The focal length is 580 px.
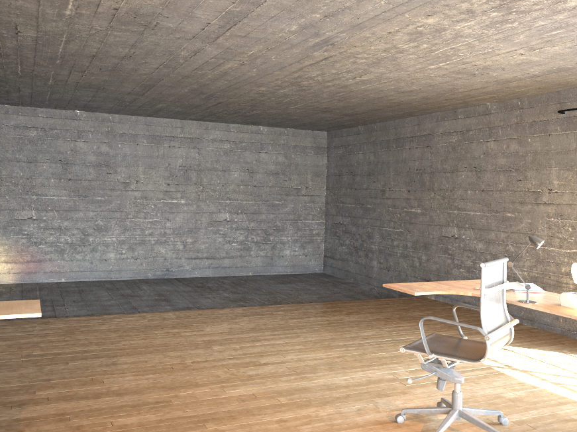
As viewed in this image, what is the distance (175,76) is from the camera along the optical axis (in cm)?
591

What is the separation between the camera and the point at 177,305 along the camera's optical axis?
7.41 metres

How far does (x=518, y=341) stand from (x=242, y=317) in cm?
281

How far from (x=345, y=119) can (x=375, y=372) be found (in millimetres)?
5029

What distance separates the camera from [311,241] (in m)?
10.7

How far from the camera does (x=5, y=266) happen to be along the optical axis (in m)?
8.65

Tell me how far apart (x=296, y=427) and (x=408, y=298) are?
4649mm

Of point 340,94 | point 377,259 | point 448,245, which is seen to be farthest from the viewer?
point 377,259

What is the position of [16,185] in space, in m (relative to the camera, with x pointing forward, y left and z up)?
(8.65, 3.98, 0.45)

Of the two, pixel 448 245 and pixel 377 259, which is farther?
pixel 377 259

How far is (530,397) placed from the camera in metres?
4.10

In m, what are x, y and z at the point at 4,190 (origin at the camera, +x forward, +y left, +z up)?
(8.58, 4.12, 0.37)

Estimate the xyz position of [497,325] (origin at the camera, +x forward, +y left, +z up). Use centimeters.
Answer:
(334, -118, -62)

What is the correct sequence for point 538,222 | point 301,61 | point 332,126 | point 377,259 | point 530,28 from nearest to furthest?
point 530,28 → point 301,61 → point 538,222 → point 377,259 → point 332,126

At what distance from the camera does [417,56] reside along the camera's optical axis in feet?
15.4

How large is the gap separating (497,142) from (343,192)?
145 inches

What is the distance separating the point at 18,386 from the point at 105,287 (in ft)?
15.0

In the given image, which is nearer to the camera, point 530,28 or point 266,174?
point 530,28

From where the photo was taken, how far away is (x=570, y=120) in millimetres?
5861

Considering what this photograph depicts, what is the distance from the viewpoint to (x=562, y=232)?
597cm

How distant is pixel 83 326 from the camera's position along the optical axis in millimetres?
5830

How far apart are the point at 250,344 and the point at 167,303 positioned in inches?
97.0

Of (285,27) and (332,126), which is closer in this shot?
(285,27)
